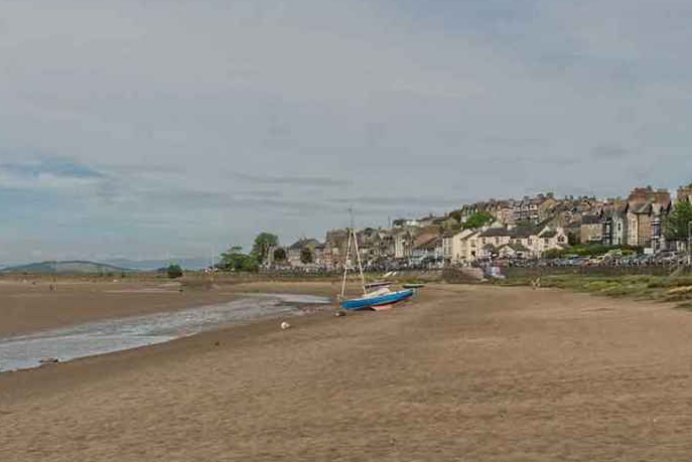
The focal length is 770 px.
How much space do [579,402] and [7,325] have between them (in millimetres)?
39272

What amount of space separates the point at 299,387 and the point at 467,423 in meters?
5.73

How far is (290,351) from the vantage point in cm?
2421

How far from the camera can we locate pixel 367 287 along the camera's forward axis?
76.8 meters

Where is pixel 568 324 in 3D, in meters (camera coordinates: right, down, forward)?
(8.04, 3.38, 27.00)

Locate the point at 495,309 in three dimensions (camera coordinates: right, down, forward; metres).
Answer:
(8.57, 4.53, 43.47)

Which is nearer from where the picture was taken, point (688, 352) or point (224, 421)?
point (224, 421)

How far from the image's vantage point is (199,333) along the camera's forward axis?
35.5 metres

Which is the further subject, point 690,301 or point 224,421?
point 690,301

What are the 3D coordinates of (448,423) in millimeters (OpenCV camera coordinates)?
(1476, 2776, 10834)

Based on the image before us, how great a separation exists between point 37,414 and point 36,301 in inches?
2524

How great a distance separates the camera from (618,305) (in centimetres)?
3830

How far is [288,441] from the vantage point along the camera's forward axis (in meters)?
10.5

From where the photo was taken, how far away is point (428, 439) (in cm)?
987

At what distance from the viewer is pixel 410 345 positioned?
23.6 metres

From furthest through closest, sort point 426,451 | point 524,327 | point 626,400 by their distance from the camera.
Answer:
point 524,327 > point 626,400 > point 426,451

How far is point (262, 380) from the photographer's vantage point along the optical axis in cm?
1721

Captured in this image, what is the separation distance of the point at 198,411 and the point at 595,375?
7.27 m

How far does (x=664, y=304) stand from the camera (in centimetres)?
3613

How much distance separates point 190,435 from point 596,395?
637 centimetres

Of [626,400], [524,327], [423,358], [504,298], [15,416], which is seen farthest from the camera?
[504,298]

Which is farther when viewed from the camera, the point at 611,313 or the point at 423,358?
the point at 611,313

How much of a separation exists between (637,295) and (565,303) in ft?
18.8
